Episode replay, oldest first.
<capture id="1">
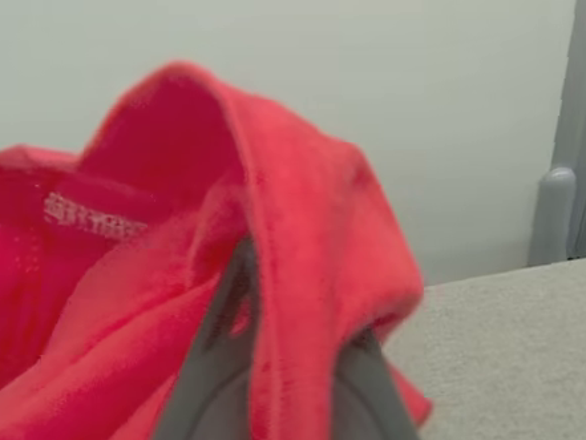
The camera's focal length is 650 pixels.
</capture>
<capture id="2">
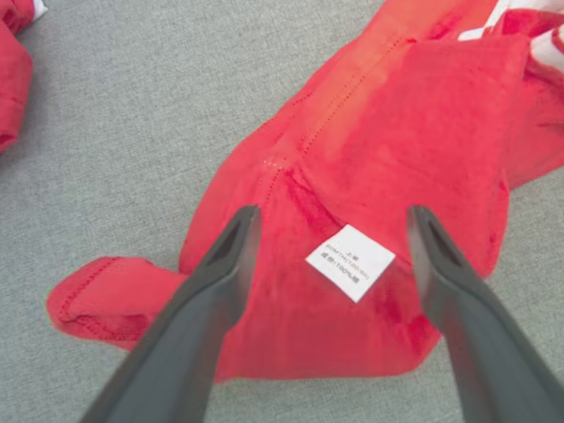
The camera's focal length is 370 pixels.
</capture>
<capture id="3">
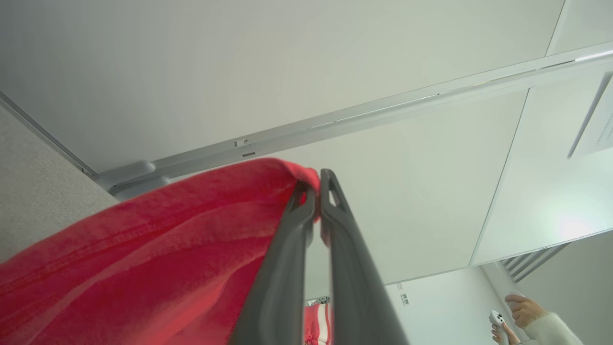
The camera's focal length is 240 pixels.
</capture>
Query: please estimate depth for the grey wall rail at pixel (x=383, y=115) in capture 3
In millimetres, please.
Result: about 585 millimetres
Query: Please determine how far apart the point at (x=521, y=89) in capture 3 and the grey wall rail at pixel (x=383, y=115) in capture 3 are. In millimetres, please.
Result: about 357 millimetres
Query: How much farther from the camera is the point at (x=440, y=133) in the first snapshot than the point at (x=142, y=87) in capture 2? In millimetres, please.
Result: 455 millimetres
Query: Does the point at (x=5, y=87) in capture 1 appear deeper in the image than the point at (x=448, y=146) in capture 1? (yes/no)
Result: no
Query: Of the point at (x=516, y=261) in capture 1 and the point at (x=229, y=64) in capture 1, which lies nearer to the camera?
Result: the point at (x=229, y=64) in capture 1
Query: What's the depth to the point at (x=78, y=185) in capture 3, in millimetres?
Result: about 305 millimetres
